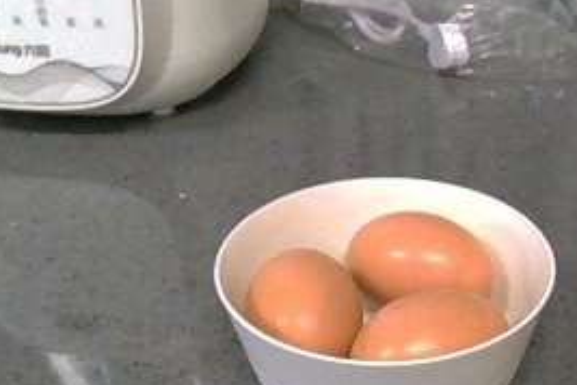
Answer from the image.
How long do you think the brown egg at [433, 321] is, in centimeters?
about 4.8 cm
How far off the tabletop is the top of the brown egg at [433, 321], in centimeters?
about 4.4 cm
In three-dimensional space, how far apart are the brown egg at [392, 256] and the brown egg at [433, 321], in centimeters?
about 5.2 cm
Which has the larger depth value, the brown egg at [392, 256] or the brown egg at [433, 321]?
the brown egg at [392, 256]
